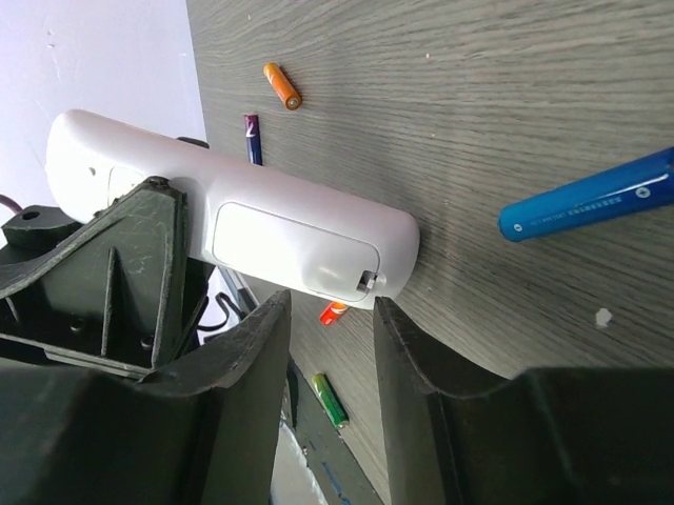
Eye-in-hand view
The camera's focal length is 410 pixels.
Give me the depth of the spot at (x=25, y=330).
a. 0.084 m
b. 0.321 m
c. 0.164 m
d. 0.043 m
c
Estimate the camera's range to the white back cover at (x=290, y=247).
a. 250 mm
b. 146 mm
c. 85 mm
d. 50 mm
b
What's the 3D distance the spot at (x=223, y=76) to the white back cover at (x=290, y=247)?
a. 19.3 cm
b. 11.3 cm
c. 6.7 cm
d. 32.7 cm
d
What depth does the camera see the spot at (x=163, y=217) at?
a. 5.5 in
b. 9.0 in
a
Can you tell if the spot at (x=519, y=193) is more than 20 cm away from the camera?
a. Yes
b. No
b
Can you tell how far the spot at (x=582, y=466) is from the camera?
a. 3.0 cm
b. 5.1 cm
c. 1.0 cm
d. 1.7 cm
a
